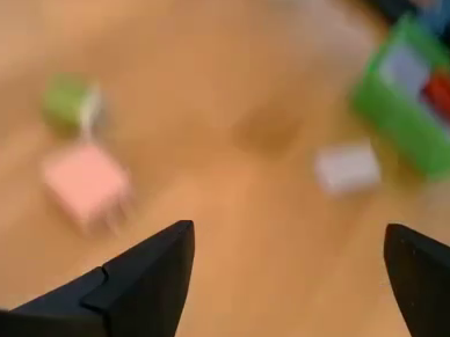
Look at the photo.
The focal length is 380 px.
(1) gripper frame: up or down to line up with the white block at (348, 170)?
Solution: Move down.
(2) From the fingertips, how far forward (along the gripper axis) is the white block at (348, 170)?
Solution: About 224 mm along the axis.
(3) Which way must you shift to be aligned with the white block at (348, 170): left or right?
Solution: The white block at (348, 170)? right.
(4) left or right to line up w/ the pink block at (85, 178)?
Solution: My answer: left.
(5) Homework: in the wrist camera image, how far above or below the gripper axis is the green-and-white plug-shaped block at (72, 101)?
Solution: Shift 15 mm up to line up.
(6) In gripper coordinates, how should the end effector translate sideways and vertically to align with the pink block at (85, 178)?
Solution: Move 116 mm to the left and 29 mm down.
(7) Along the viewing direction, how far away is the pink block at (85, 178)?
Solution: 236 mm.
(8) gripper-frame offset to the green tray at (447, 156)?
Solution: Using the gripper's own axes, the move from the fingertips to the green tray at (447, 156) is 176 mm to the right, 53 mm down and 247 mm forward.
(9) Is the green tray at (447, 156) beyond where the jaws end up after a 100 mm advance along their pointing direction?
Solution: Yes
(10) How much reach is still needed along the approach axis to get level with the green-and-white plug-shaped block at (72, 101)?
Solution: Roughly 156 mm ahead of the tips.
